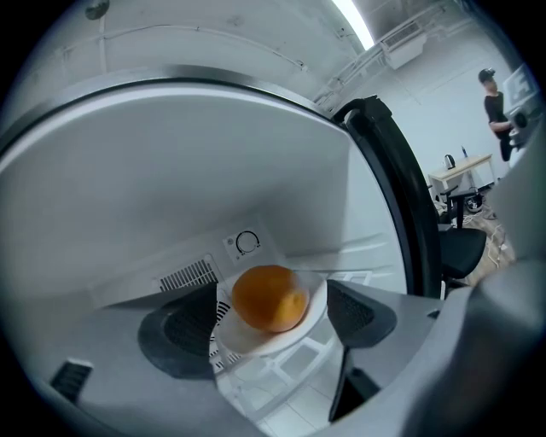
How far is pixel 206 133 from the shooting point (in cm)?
4.4

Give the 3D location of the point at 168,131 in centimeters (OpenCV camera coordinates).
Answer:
(-3.8, -3.1, 3.3)

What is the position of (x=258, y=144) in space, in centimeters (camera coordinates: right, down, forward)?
(-0.9, -4.3, 6.7)

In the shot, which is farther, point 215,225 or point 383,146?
point 215,225

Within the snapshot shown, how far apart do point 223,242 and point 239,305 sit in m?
0.126

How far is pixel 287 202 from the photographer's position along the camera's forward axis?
199 millimetres

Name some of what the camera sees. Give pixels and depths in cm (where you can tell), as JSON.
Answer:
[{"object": "small white plate", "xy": [255, 344]}, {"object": "orange", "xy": [269, 297], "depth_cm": 9.9}]

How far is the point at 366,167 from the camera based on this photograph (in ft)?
0.360

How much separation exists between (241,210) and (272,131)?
145mm

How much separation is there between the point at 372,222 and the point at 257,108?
145 mm

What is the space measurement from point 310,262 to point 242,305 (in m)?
0.135

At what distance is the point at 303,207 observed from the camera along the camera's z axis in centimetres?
18.1

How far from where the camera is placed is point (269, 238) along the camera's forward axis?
0.260 metres

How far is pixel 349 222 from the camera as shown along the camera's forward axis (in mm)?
139

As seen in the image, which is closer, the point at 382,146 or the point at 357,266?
the point at 382,146

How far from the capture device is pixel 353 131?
0.361ft

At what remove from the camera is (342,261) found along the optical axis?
15.9 centimetres

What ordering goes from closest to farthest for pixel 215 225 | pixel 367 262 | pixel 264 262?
pixel 367 262, pixel 215 225, pixel 264 262
